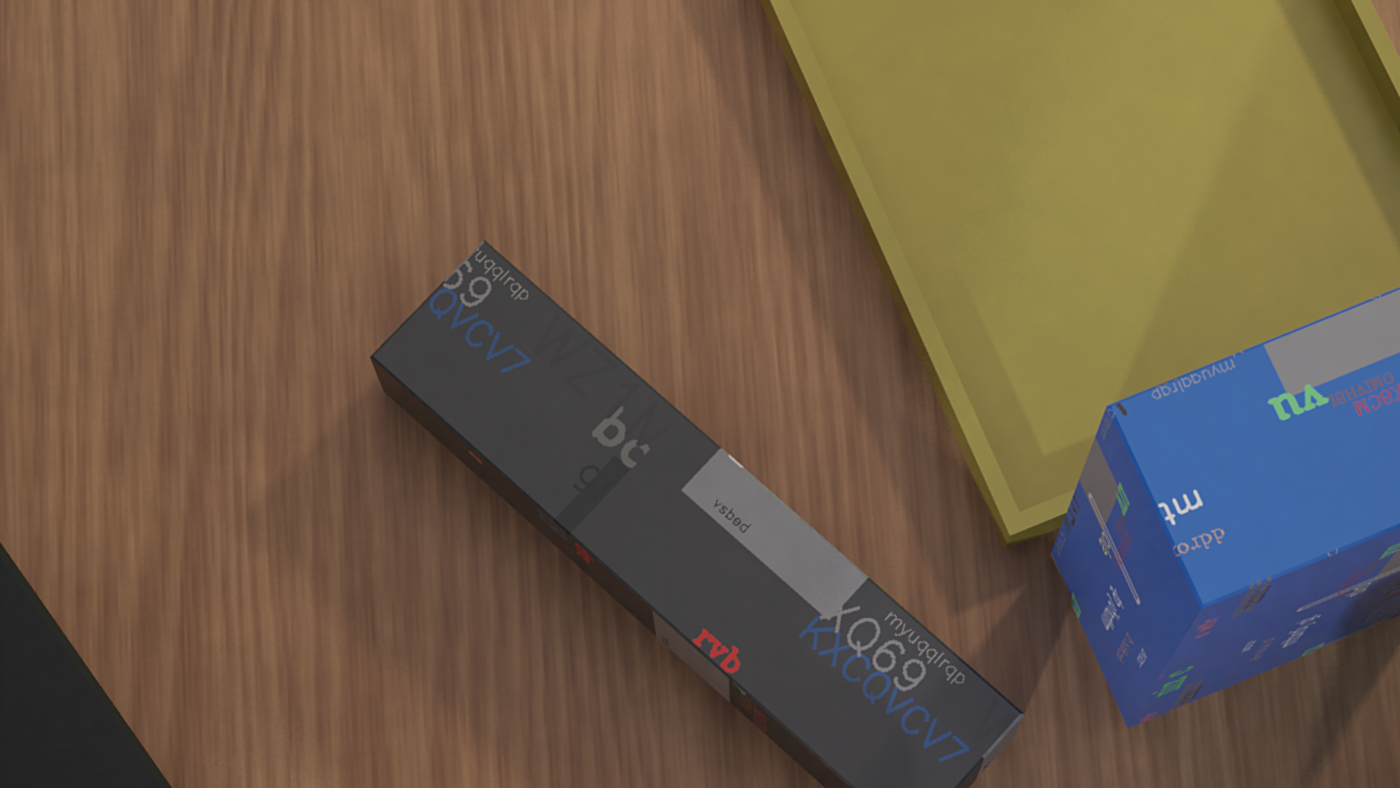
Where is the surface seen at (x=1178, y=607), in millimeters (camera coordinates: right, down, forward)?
(118, 53, 815)

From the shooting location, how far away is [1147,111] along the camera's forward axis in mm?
997

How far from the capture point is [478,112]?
1.003m

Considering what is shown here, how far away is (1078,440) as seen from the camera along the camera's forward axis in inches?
38.15

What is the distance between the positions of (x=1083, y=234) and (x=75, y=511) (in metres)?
0.310

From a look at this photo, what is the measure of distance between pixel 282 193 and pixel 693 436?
0.514 feet

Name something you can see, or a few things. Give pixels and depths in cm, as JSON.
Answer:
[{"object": "box", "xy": [688, 538], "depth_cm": 92.7}]

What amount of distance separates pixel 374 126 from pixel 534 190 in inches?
2.09

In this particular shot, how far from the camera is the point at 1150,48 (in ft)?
3.287

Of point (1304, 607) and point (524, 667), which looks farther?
point (524, 667)

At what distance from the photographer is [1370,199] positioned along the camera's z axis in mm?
988

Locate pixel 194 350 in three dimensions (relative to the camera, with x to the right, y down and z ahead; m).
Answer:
(-0.151, -0.013, 0.984)

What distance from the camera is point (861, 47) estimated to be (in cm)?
100.4

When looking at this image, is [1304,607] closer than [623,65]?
Yes

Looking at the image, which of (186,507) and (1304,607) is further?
(186,507)

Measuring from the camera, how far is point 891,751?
2.985ft

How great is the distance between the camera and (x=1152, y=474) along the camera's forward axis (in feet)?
2.622

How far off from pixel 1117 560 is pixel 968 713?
73mm
